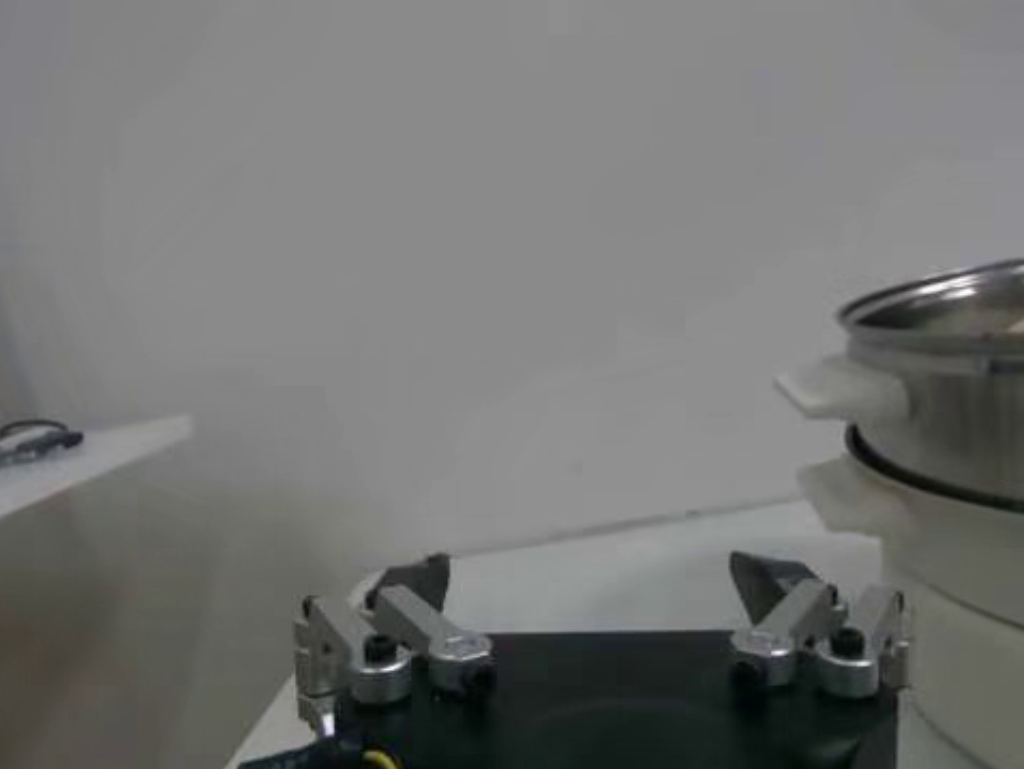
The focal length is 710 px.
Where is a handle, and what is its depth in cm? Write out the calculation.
Location: (840, 390)
Edge pixels: (780, 389), (905, 389)
Size in pixels = 905 - 780 = 125 px
Real size: about 5.9 cm
Distance from the camera = focal length * real size / size in pixels = 710 * 5.9 / 125 = 33.5 cm
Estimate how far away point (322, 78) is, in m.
0.65
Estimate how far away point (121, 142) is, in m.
0.67
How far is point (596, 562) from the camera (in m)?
0.66
